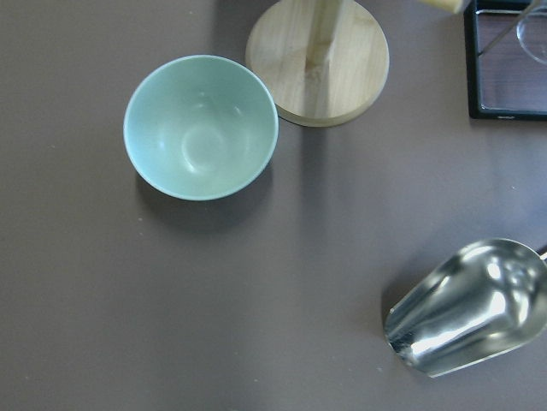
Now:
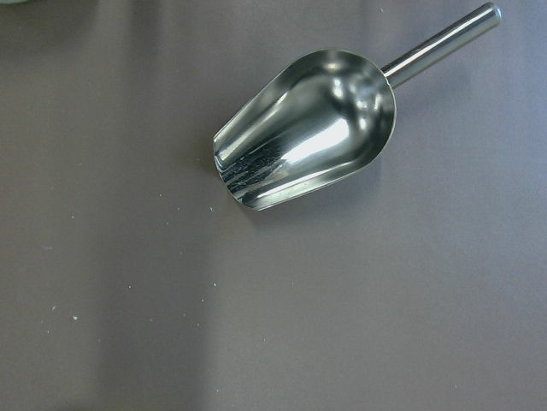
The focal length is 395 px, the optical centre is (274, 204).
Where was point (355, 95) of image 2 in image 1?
[510, 273]
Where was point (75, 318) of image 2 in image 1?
out of view
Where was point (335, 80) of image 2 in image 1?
[493, 263]
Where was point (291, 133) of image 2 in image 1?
[455, 308]
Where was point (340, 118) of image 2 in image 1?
[498, 293]
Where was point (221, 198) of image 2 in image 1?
[388, 358]
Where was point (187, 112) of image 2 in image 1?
[352, 283]
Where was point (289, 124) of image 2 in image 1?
[453, 300]
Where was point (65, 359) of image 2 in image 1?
out of view
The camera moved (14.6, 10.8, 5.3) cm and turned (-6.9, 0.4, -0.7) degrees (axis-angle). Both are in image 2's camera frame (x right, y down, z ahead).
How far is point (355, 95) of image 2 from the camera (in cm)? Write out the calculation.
Match in image 1: (510, 273)
Lens distortion: small
Corrected for the turn = (510, 273) rotated by (6.9, -0.4, 0.7) degrees = (502, 227)
Parallax in x = 502 − 355 = 147 px
Pixels from centre = 502 − 274 = 228 px
Depth = (focal length × move right − pixels from centre × move ahead) / parallax = (395 × 14.6 − 228 × 5.3) / 147 = (5767 − 1208.4) / 147 = 4558.6 / 147 = 31.0 cm
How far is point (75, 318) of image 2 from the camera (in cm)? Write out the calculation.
Match in image 1: out of view, so can't triangulate
Estimated depth ≈ 32.6 cm
